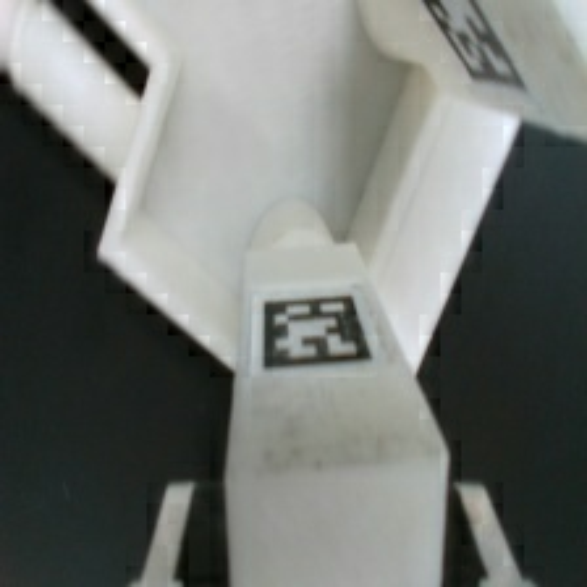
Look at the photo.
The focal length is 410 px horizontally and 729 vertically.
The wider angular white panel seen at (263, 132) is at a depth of 13.8 centimeters.
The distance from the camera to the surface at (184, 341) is 14.7 centimeters.
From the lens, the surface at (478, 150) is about 12.1 centimeters away.
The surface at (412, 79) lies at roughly 13.6 centimeters from the camera.
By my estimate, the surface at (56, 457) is 14.8 centimeters from the camera.
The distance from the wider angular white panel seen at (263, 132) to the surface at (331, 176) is 2.5 centimeters.
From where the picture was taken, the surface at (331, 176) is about 14.4 centimeters away.
